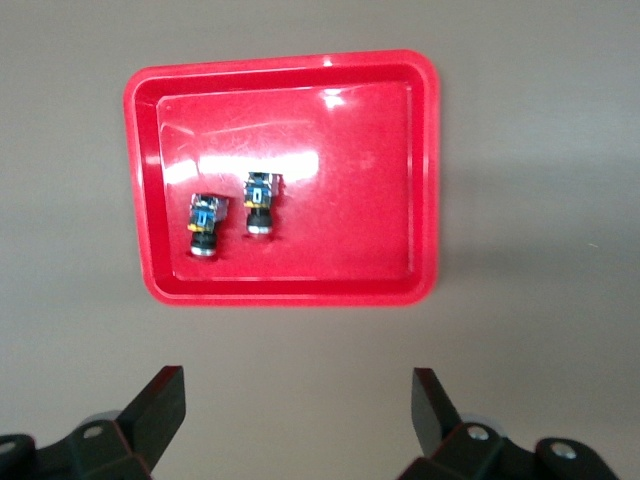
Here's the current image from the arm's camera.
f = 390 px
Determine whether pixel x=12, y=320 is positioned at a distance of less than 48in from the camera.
yes
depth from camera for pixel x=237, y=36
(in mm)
I'd estimate 419mm.
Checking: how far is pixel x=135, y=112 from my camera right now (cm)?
I'd estimate 41.7cm.
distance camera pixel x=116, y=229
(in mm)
471mm, roughly.
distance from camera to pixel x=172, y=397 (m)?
I'd say 0.140m.
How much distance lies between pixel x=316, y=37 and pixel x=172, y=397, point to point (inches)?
Close to 15.4in.
